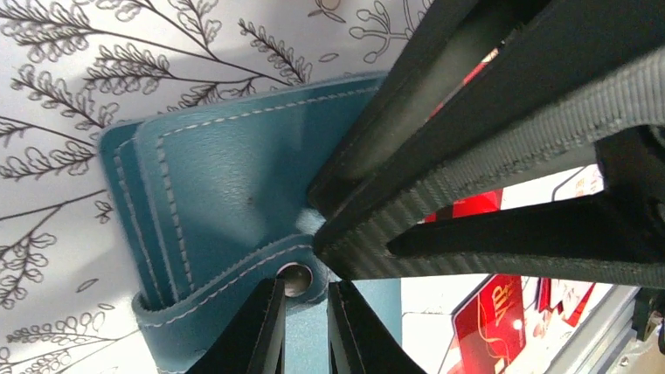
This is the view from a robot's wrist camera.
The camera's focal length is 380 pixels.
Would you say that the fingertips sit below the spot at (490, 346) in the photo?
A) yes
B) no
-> B
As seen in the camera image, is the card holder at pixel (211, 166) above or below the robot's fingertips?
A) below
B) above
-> B
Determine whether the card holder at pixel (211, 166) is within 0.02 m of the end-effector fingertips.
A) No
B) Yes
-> A
